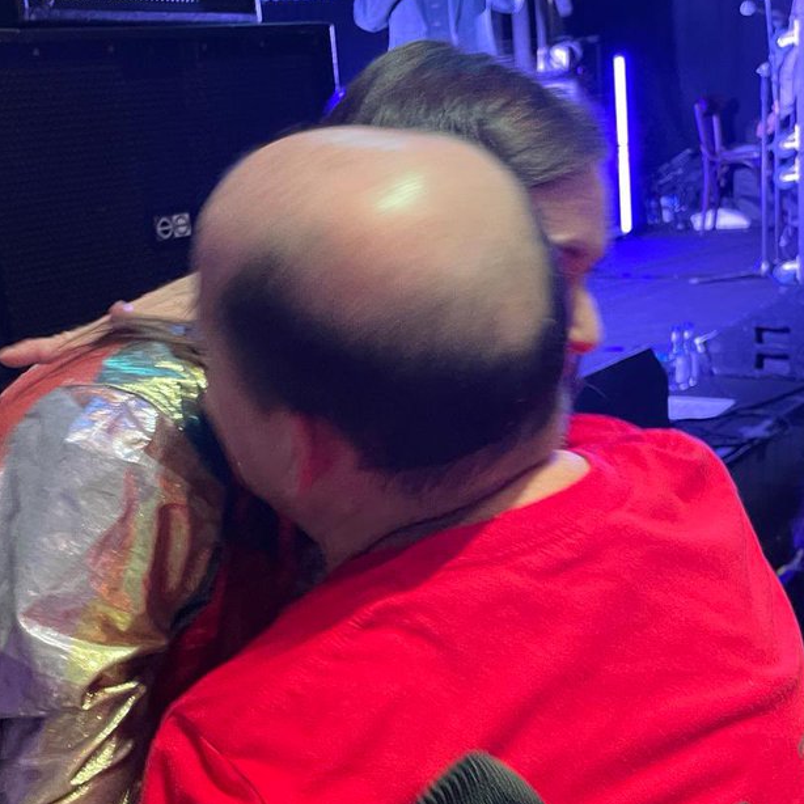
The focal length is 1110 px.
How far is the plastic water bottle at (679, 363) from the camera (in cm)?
343.2
